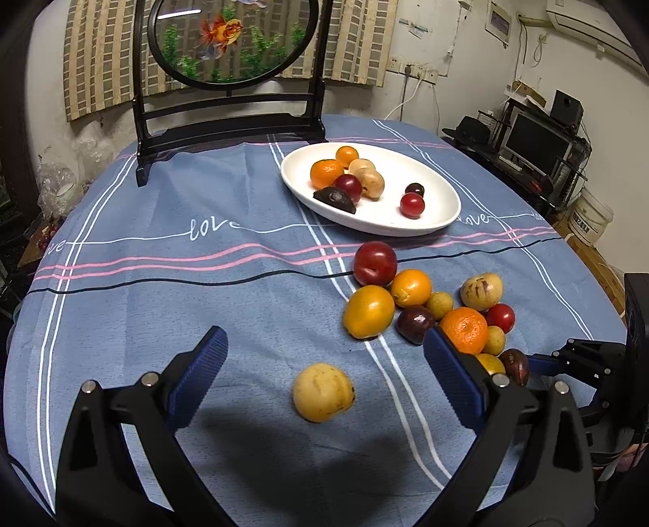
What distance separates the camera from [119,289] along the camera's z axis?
0.564 feet

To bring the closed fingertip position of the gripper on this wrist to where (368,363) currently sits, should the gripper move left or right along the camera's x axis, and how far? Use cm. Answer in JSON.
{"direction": "right", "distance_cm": 3.3}

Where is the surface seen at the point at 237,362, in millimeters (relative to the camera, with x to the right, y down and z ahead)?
(-60, 73, 155)

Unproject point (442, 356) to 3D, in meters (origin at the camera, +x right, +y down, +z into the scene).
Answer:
(0.049, 0.042, 0.090)

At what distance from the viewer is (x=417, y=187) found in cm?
32.5

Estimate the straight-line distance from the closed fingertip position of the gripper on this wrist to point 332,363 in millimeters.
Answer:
56

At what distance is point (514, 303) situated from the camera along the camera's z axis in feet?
0.729

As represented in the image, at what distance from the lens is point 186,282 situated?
7.75 inches

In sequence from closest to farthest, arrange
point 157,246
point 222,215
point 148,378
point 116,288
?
1. point 148,378
2. point 116,288
3. point 157,246
4. point 222,215

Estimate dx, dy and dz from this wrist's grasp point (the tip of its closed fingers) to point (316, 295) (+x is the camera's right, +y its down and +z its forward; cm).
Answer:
(-0.6, -0.3, 7.6)

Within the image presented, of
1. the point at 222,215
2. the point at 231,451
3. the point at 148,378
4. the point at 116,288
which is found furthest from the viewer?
the point at 222,215

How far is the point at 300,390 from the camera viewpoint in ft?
0.421

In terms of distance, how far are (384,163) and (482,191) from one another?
21.2 centimetres

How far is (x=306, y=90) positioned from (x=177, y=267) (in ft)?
3.439

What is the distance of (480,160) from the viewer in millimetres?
1053

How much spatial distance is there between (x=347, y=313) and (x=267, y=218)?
0.502 ft

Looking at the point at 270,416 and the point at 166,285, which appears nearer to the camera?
the point at 270,416

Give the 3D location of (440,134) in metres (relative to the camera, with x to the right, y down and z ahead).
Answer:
(0.703, -0.746, 1.265)

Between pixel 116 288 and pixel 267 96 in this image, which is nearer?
pixel 116 288

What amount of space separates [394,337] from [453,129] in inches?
61.01

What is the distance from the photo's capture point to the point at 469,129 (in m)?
1.042

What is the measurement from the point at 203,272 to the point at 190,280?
0.015m

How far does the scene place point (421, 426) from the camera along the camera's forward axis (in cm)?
13.6

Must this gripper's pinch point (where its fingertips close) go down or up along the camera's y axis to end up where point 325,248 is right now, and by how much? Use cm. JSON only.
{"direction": "up", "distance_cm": 4.4}

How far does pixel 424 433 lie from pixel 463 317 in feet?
0.310

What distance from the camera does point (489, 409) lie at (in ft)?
0.184

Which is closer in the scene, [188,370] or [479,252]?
[188,370]
